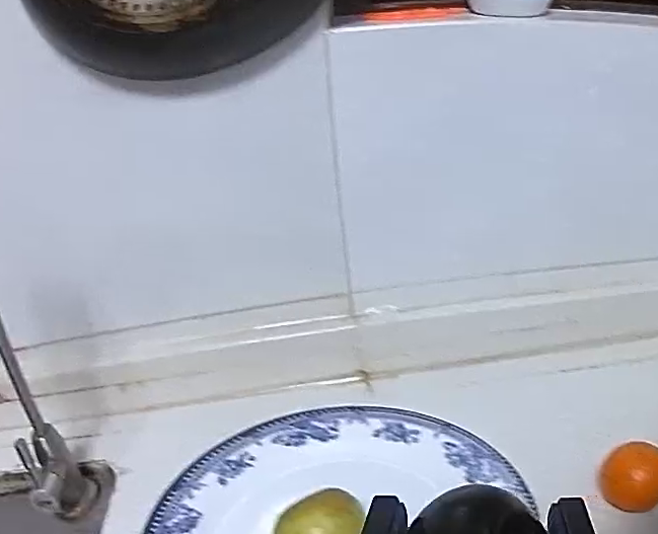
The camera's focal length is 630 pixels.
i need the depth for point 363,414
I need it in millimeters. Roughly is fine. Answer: Point 363,414 sits about 400 millimetres away.
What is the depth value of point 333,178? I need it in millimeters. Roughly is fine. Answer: Looks like 418 millimetres.
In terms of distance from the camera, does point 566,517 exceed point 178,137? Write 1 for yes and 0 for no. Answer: 0
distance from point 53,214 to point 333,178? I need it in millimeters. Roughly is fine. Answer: I get 203 millimetres.
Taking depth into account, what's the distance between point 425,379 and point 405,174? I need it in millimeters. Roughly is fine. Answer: Best guess: 151 millimetres.
